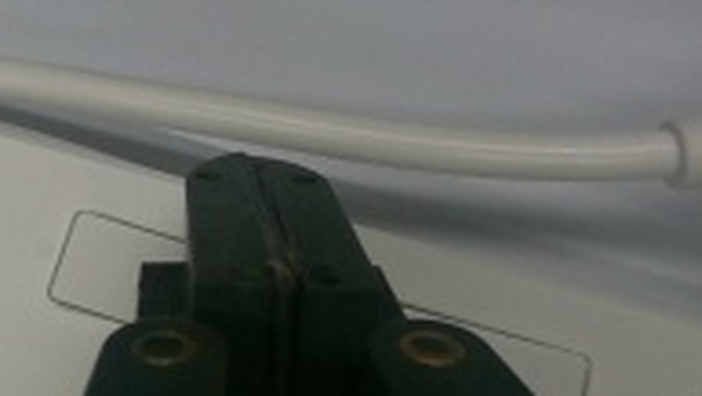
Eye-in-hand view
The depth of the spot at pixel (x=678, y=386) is 4 in.
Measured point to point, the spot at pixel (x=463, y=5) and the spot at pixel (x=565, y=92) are 1 in apart.
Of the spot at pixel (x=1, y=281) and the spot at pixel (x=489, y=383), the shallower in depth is the spot at pixel (x=489, y=383).
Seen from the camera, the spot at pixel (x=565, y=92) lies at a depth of 6 in.
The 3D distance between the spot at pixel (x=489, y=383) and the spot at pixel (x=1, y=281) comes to 3 in.
